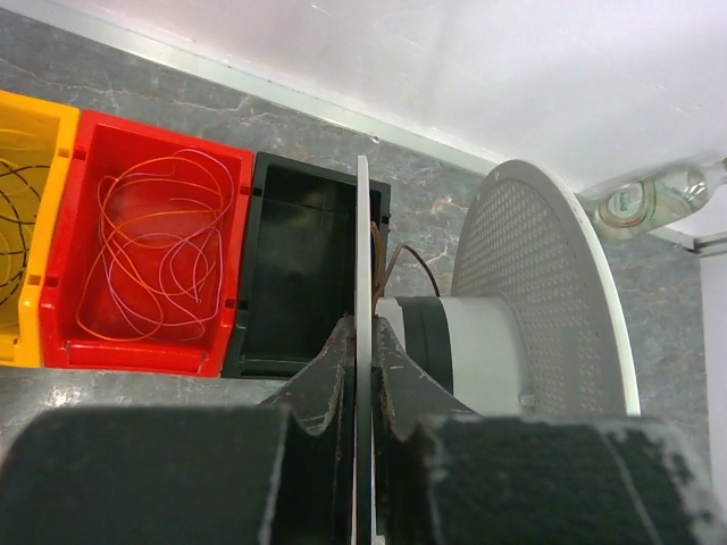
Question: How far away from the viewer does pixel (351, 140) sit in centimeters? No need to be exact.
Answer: The distance between the camera and pixel (351, 140) comes out to 48 cm.

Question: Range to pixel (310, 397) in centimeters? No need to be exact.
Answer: Pixel (310, 397) lies at roughly 8 cm from the camera.

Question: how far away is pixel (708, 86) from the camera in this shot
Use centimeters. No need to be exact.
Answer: The camera sees pixel (708, 86) at a depth of 41 cm.

